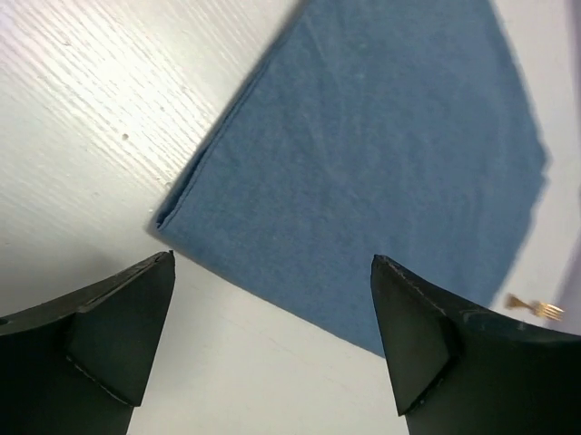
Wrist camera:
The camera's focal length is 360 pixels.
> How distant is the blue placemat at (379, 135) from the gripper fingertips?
0.195 m.
